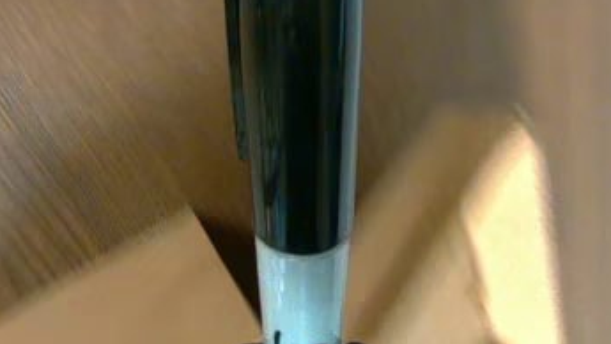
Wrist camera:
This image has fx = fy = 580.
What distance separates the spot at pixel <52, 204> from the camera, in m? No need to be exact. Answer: That's 0.24 m.
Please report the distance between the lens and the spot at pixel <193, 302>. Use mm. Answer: 221 mm, roughly.
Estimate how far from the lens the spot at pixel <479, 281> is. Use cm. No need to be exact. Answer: Approximately 32 cm.
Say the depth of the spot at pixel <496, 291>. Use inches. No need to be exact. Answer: Roughly 12 in from the viewpoint.
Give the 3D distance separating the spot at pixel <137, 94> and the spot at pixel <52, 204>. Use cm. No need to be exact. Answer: ~6 cm
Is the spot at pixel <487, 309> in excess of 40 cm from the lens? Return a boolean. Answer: False
